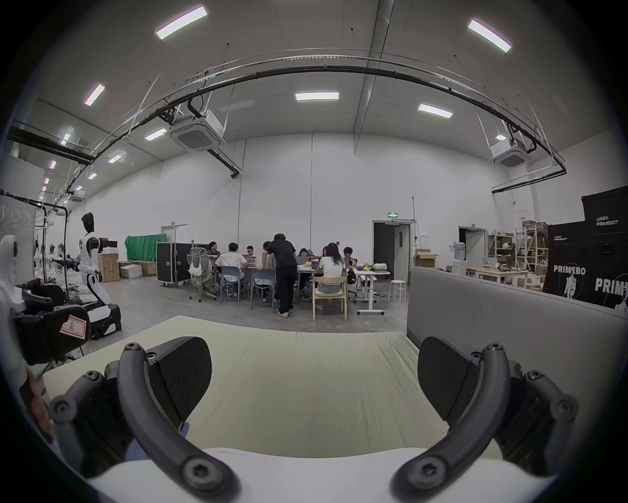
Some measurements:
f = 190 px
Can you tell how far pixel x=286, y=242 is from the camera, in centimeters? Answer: 311.4 cm, roughly.
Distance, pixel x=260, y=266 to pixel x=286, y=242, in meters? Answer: Straight line: 0.621 m.
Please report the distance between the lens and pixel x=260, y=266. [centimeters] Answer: I'd estimate 317.5 cm.
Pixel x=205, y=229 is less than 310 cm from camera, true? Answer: No
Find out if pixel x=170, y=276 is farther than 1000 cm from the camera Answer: No
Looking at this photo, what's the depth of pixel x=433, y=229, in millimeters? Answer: 5855 mm, roughly.
